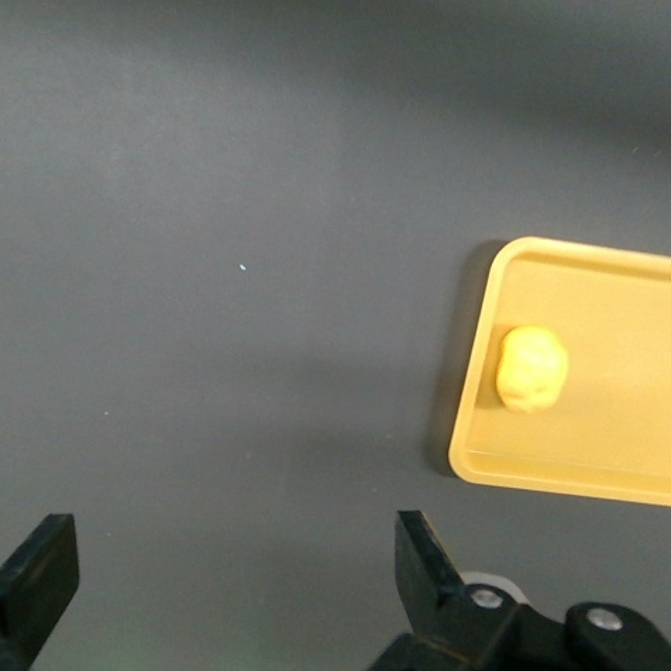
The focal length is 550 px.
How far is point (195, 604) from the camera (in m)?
0.646
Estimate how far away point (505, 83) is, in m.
0.527
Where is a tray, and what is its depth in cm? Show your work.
Position in the image: (629, 433)
Opposite edges: (582, 493), (610, 250)
Apparent span = √((610 − 582)² + (493 − 250)²) = 245 px
Physical span ≈ 26.4 cm
Distance from the camera = focal length × physical span ÷ apparent span = 550 × 26.4 ÷ 245 = 59.3 cm
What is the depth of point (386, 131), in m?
0.535
